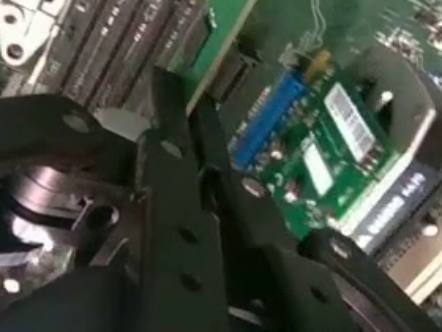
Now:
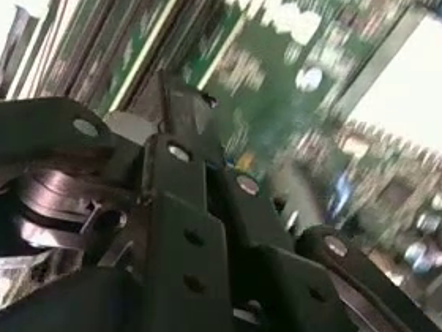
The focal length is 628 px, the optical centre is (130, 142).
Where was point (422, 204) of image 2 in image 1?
out of view
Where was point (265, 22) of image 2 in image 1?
out of view
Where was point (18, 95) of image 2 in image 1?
out of view
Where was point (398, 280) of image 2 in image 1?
out of view
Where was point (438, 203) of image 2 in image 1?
out of view
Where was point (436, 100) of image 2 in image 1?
out of view
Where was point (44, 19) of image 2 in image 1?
out of view
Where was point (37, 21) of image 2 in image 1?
out of view
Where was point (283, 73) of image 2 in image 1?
out of view
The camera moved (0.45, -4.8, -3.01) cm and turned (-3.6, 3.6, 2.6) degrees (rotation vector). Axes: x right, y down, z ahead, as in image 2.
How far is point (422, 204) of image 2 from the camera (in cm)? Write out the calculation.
In image 1: out of view, so can't triangulate
Estimated depth ~ 25.0 cm
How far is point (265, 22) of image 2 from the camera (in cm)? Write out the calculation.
In image 1: out of view, so can't triangulate
Estimated depth ~ 20.6 cm
